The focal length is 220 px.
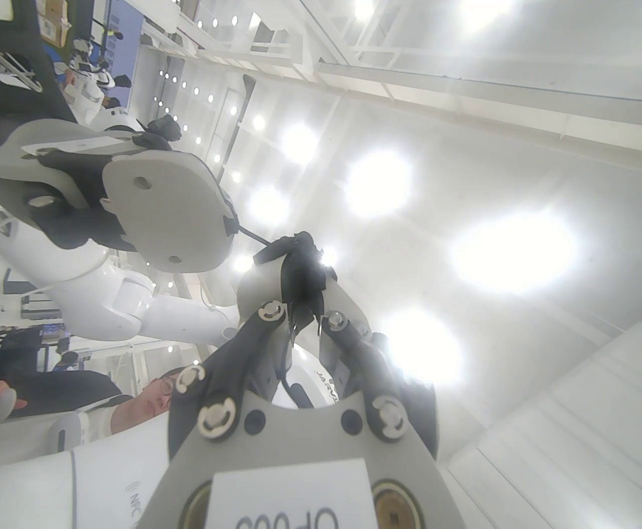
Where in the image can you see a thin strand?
[256, 238]

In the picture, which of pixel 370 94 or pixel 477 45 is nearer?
pixel 477 45

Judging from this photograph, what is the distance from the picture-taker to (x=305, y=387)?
0.384 meters

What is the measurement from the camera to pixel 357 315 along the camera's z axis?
10.0 centimetres

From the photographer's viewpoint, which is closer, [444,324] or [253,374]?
[253,374]

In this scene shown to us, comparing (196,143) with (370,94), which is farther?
(196,143)

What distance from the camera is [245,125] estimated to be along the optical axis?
6.095m

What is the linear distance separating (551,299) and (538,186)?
6.355ft

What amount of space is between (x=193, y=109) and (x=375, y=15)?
16.894 feet

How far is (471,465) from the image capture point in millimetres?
4593

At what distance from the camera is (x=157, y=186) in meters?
0.086

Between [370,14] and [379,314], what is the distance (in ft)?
21.241

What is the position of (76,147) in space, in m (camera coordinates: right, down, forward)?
(-0.108, -0.054, 0.104)

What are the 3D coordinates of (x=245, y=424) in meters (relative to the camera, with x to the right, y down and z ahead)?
(-0.017, 0.044, 0.060)

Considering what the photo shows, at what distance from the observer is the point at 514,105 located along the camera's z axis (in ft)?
11.523

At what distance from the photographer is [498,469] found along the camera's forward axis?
445.7 centimetres

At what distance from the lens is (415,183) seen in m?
4.671

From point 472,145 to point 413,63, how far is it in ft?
6.598
